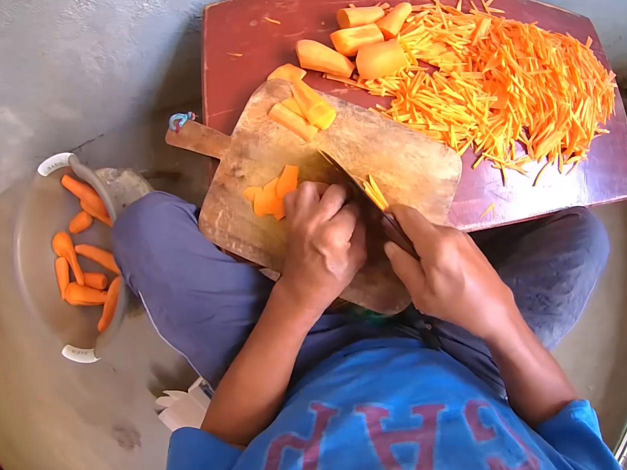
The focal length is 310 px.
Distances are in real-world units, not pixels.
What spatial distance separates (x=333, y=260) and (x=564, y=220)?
381 millimetres

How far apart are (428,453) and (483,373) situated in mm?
211

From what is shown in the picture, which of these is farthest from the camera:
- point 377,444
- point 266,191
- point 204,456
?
point 266,191

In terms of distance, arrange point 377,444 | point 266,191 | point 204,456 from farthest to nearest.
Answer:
point 266,191 > point 204,456 > point 377,444

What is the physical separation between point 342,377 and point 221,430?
0.541 feet

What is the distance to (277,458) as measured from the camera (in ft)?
0.711

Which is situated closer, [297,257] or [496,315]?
[496,315]

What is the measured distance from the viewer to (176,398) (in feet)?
2.967

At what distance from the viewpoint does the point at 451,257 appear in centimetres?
23.9

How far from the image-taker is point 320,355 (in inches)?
15.26

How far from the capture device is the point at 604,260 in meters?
0.320

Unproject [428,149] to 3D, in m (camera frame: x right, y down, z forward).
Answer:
(0.147, -0.111, 0.365)

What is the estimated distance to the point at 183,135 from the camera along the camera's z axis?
0.380 m

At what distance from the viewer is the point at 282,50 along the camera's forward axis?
389mm

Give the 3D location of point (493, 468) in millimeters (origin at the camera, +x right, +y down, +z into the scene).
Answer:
(135, 186, 156)

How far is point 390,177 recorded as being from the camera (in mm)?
370

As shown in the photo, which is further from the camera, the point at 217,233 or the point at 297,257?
the point at 217,233

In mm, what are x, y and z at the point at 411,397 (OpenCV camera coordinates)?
(97, 168, 271)

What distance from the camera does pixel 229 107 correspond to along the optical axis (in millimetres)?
400

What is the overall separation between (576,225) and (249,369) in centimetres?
50.9

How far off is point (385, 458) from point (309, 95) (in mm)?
405

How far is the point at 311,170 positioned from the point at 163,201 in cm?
19.3
